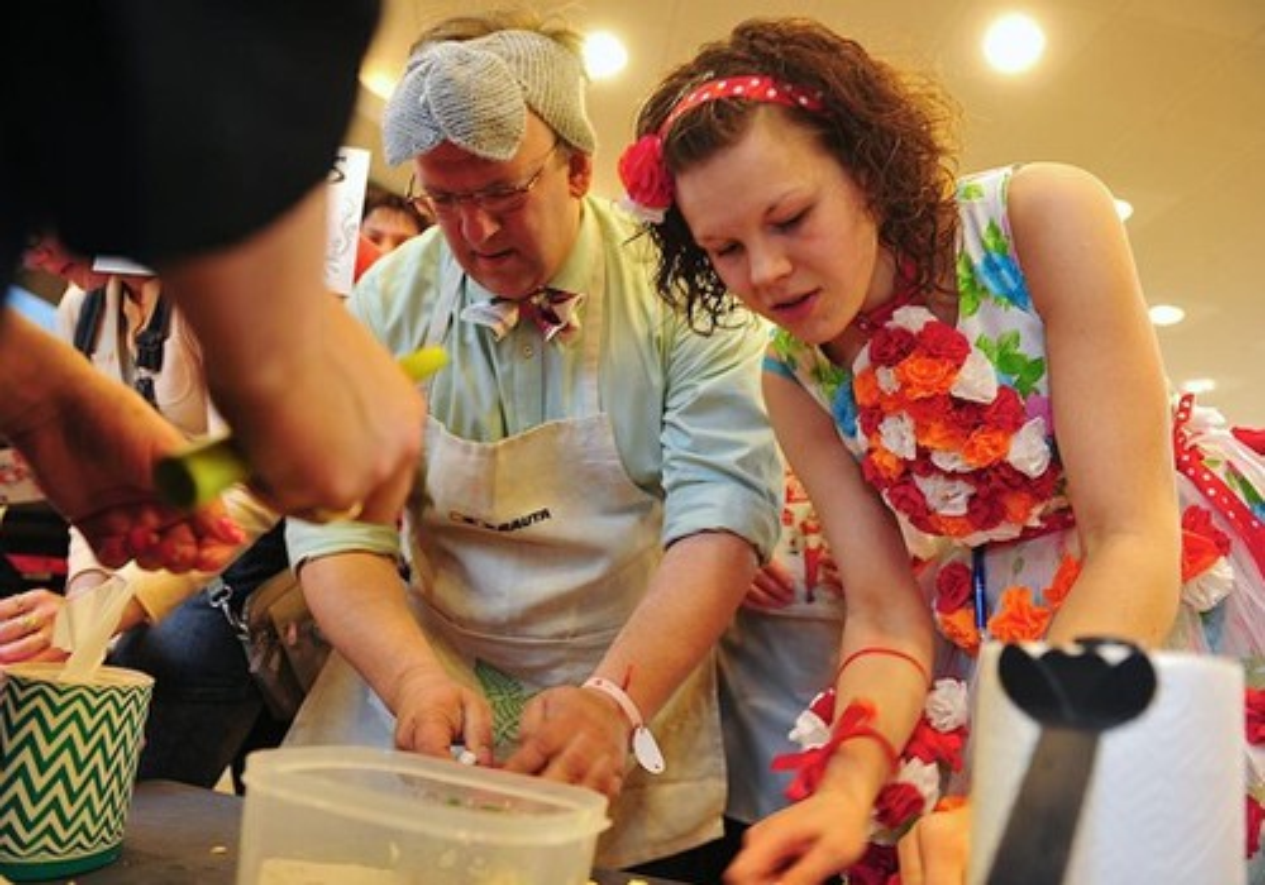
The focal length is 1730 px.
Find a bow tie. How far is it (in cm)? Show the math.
Position in the image: (532, 307)
Edges: (461, 314), (575, 314)
Size in pixels = 575 - 461 = 114 px
Actual size: about 11.2 cm
Distance from the camera = focal length * actual size / size in pixels = 1730 * 11.2 / 114 = 170.0 cm
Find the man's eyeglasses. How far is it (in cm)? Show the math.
Position in the image: (479, 195)
Edges: (416, 206), (537, 183)
Size in pixels = sqrt((537 - 416)^2 + (206 - 183)^2) = 123 px
Actual size: about 11.7 cm
Distance from the camera = focal length * actual size / size in pixels = 1730 * 11.7 / 123 = 164.6 cm
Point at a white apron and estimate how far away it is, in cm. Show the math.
Position in the image: (557, 590)
Edges: (441, 271), (674, 853)
Size in pixels = sqrt((674 - 441)^2 + (853 - 271)^2) = 627 px
Actual size: about 61.5 cm
Distance from the camera = focal length * actual size / size in pixels = 1730 * 61.5 / 627 = 169.7 cm
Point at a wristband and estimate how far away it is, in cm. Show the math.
Position in the image: (638, 724)
Edges: (598, 676), (661, 769)
Size in pixels = sqrt((661 - 598)^2 + (769 - 676)^2) = 112 px
Actual size: about 9.6 cm
Distance from the camera = focal length * actual size / size in pixels = 1730 * 9.6 / 112 = 148.3 cm
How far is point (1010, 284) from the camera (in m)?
1.459
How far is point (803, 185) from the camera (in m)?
1.452
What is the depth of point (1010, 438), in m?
1.454
